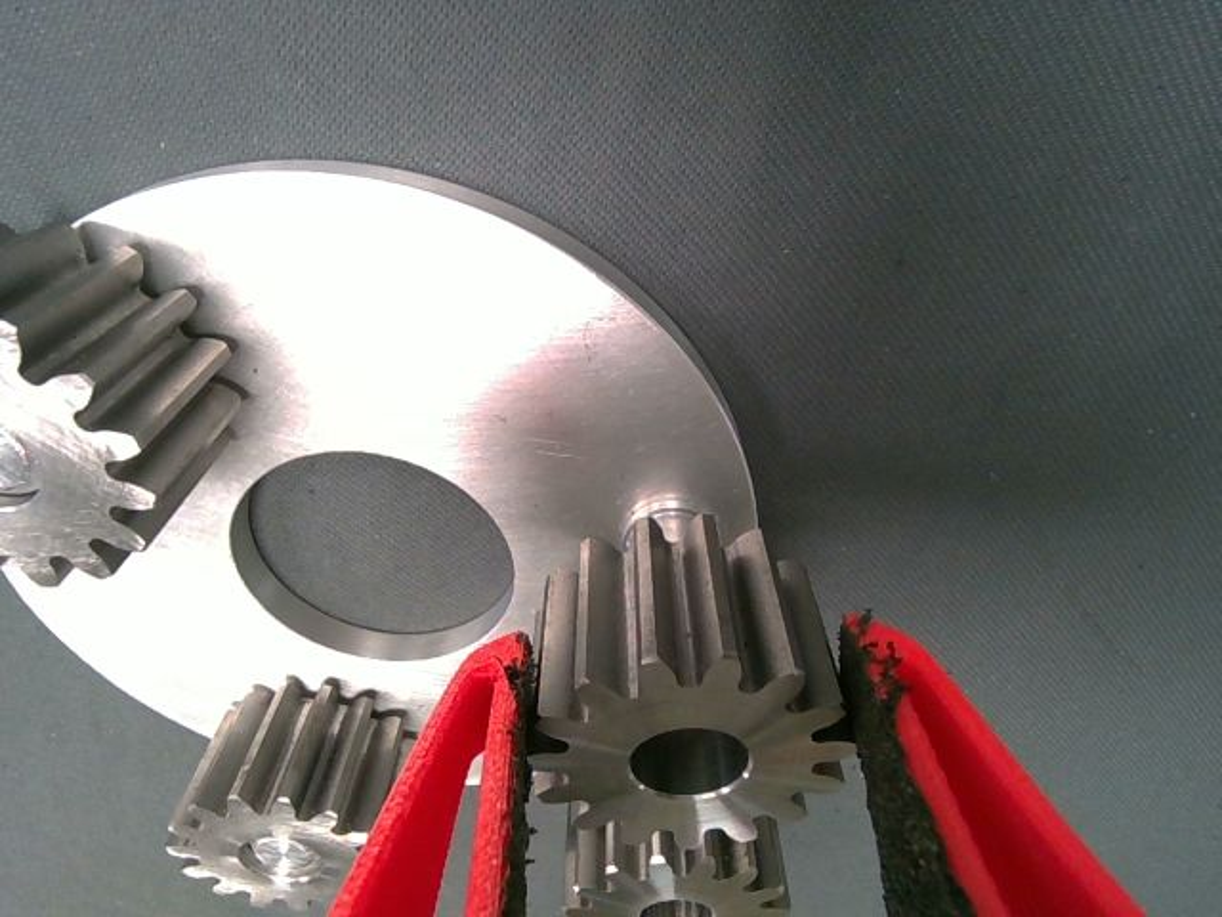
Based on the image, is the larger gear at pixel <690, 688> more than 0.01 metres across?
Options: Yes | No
Yes
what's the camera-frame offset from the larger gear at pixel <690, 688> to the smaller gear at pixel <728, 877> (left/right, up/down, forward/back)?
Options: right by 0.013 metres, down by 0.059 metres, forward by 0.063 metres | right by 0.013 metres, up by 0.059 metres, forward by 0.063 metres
right by 0.013 metres, down by 0.059 metres, forward by 0.063 metres
